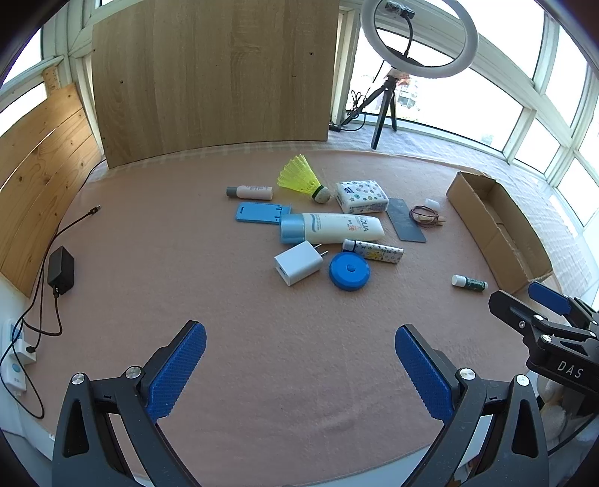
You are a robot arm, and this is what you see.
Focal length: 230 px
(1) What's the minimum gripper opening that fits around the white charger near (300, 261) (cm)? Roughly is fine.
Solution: Approximately 5 cm.
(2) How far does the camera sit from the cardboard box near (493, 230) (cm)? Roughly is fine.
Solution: Maybe 29 cm.
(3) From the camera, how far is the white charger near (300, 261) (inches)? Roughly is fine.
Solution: The camera is 10 in from the white charger near (300, 261).
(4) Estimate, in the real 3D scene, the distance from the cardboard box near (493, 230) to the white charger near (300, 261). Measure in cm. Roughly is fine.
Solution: My estimate is 33 cm.
